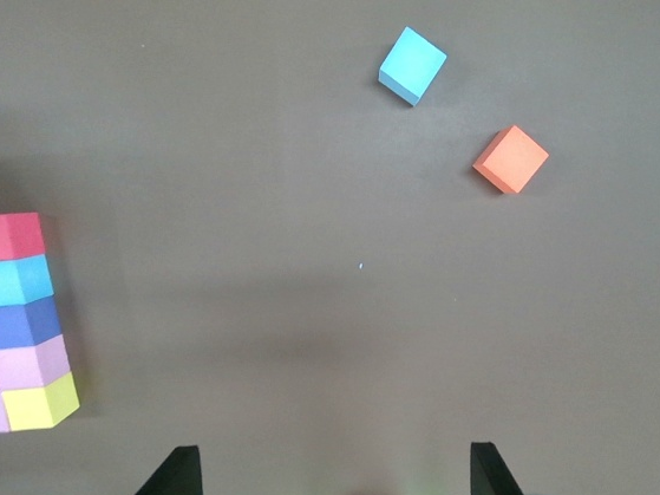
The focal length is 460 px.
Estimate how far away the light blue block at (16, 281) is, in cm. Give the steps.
Physical size ~ 6.0 cm
Edge pixels: (14, 260), (20, 304)
Size in the image = sqrt((20 - 14)**2 + (304 - 260)**2) = 44 px
Depth = focal length * physical size / size in the image = 460 * 6.0 / 44 = 62.7 cm
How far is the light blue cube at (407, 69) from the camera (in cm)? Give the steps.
Physical size ~ 6.9 cm
Edge pixels: (394, 91), (427, 41)
Size in the image = sqrt((427 - 394)**2 + (91 - 41)**2) = 60 px
Depth = focal length * physical size / size in the image = 460 * 6.9 / 60 = 52.9 cm
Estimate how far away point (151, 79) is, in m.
0.61
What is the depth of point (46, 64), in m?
0.60
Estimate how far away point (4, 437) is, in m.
0.71
